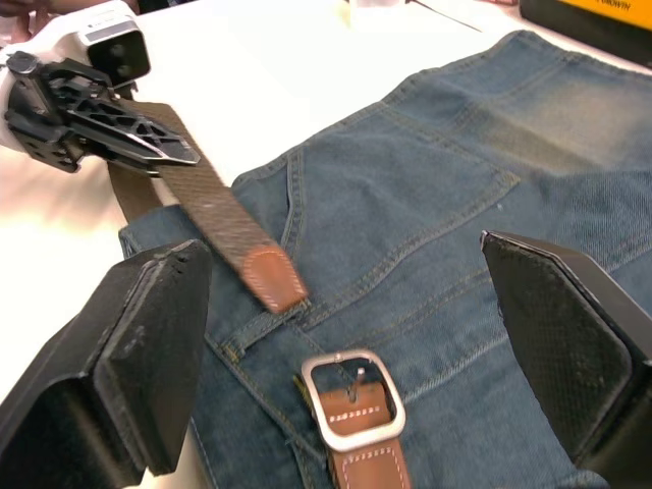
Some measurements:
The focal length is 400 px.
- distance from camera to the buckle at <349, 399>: 17.1 cm
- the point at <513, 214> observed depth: 28.3 cm
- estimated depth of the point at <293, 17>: 53.4 cm
